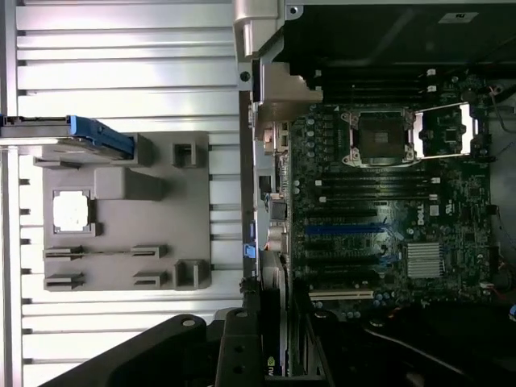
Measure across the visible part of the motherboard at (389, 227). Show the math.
True size ≈ 26.1 cm
Edges: (382, 105), (394, 307)
Size in pixels = √((394 - 382)² + (307 - 105)²) = 202 px
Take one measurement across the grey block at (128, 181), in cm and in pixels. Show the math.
True size ≈ 2.8 cm
Edges: (128, 168), (128, 199)
Size in pixels = 199 - 168 = 31 px
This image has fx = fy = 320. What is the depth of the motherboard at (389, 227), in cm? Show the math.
Distance from the camera = focal length · true size / size in pixels = 320 · 26.1 / 202 = 41.3 cm
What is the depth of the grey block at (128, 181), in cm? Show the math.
Distance from the camera = focal length · true size / size in pixels = 320 · 2.8 / 31 = 28.9 cm
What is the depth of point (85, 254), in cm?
39.9
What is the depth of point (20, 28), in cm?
42.8
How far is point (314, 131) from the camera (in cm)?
40.4
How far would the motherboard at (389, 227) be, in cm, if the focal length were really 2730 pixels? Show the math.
Distance from the camera = focal length · true size / size in pixels = 2730 · 26.1 / 202 = 352.7 cm
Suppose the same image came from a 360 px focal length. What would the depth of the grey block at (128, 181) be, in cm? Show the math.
Distance from the camera = focal length · true size / size in pixels = 360 · 2.8 / 31 = 32.5 cm
